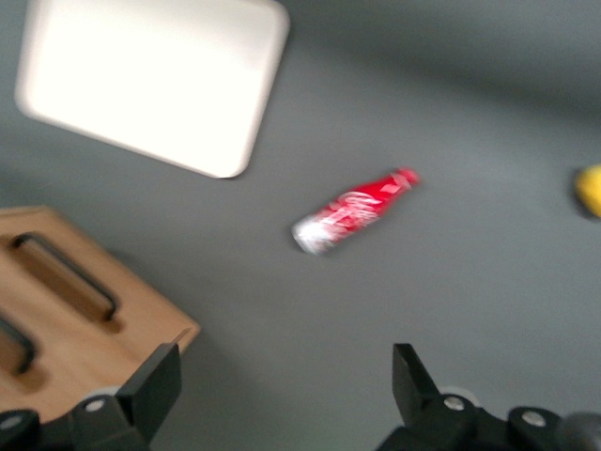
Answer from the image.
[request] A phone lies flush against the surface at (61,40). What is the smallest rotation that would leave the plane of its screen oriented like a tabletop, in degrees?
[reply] 0°
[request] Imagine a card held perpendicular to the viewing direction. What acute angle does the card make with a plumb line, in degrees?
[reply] 79°
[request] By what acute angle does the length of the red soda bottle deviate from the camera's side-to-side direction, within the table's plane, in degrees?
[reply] 34°
